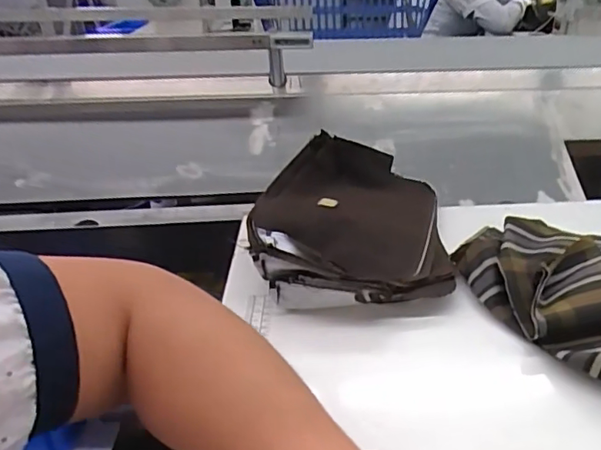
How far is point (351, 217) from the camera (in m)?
0.539
